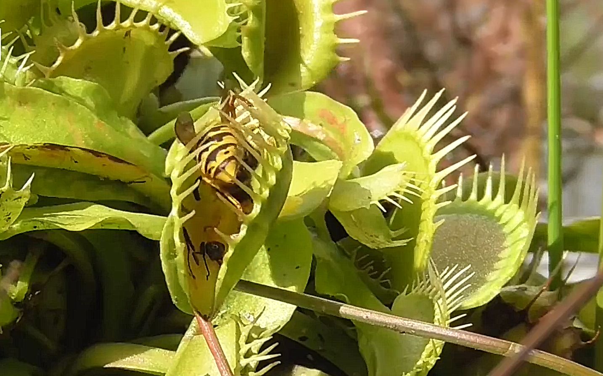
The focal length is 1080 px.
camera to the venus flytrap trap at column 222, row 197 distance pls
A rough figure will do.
13 cm.
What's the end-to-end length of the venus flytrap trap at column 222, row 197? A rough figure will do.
3 cm.
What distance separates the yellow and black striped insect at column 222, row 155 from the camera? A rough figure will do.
13 cm.
